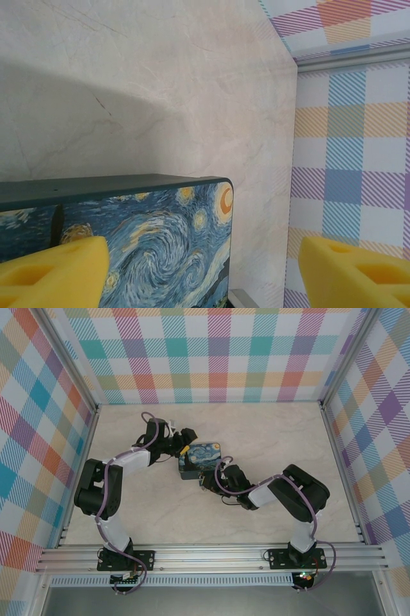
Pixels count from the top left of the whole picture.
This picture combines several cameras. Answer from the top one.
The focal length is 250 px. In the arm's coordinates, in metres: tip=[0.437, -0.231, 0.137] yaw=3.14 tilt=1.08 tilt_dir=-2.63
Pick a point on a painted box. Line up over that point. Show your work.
Painted box: at (167, 231)
Spot straight below the gripper: (126, 232)
Error right in the image ≈ 0.028 m
Error up in the image ≈ -0.007 m
Image right, in the arm's axes = (cos(yaw), sin(yaw)) = (cos(3.14), sin(3.14)) = (-1.000, 0.002)
Image up, in the arm's axes = (-sin(yaw), cos(yaw)) = (-0.002, -1.000)
Move = error right × image right + error up × image up = 0.028 × (-1.000, 0.002) + (-0.007) × (-0.002, -1.000) = (-0.028, 0.007) m
Target = tip + move = (0.437, -0.231) + (-0.028, 0.007) = (0.409, -0.224) m
Distance to move = √((-0.028)² + 0.007²) = 0.029 m
Lined up already (within 0.02 m)? 0.029 ≥ 0.02, so no
